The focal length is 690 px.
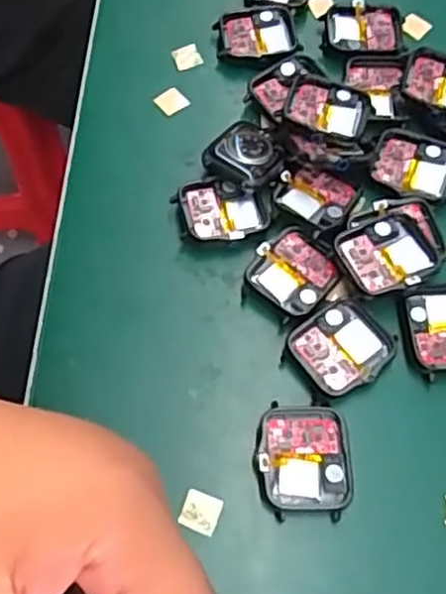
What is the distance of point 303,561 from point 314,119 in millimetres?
213

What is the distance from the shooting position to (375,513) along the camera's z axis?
0.991ft

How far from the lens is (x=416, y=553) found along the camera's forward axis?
29.7 centimetres

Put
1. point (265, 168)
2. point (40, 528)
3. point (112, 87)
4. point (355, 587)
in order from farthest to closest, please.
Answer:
point (112, 87), point (265, 168), point (355, 587), point (40, 528)

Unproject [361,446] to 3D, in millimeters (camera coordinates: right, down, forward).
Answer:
(59, 65, 312)

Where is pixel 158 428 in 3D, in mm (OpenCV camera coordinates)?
(-30, 59, 316)

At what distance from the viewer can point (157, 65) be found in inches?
15.80

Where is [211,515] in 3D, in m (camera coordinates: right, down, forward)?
(-0.006, 0.092, 0.300)

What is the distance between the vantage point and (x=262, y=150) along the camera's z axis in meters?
0.36

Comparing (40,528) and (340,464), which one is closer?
(40,528)

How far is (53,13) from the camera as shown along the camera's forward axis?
0.66 meters

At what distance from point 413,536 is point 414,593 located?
2.1cm

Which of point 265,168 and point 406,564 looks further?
point 265,168

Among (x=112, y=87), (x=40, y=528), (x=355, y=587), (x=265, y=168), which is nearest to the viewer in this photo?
(x=40, y=528)

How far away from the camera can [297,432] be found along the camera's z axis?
0.31 meters

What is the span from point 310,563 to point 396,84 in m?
0.25

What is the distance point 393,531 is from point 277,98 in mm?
226

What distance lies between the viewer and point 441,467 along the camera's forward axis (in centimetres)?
31.2

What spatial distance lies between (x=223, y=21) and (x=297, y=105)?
8.3 centimetres

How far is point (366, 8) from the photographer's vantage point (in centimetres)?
40.7

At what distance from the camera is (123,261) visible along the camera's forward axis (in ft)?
1.14

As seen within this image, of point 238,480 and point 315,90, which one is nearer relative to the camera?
point 238,480
